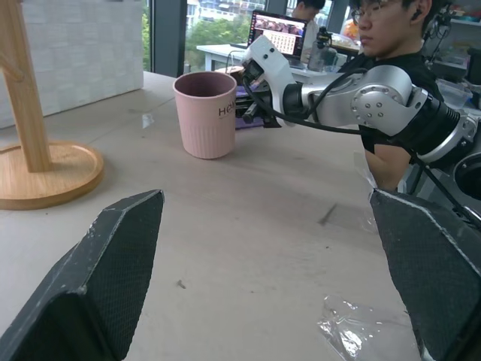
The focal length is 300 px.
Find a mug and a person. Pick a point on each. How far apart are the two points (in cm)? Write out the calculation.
Mug: at (205, 112), depth ≈ 35.9 cm
Person: at (398, 31), depth ≈ 74.7 cm
Offset in the image plane ≈ 53.6 cm
Depth offset = 74.7 - 35.9 = 38.8 cm
Distance = √(offset in the image plane² + depth offset²) = √(53.6² + 38.8²) = 66.2 cm
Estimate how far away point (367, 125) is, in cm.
33.2
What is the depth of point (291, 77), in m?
0.374
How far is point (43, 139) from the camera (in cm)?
32.1
